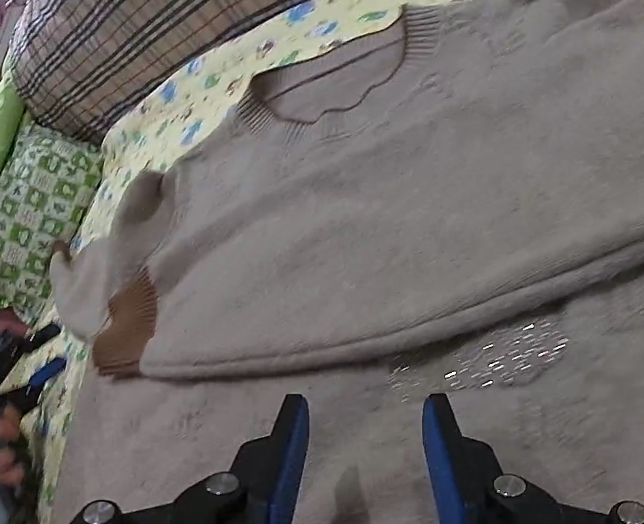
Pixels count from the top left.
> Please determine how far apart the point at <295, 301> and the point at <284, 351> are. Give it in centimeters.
2.6 cm
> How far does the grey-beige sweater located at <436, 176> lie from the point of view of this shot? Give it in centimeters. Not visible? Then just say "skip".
19.7 cm
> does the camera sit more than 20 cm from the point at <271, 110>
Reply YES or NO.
YES
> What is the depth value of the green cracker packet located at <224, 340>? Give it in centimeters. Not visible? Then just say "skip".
skip
